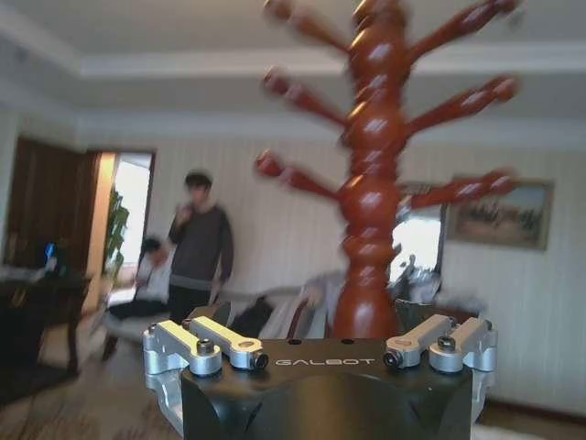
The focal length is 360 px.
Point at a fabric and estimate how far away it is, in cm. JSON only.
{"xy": [202, 240], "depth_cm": 285.4}
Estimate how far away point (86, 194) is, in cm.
424.1
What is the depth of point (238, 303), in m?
3.600
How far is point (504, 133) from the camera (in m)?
3.202
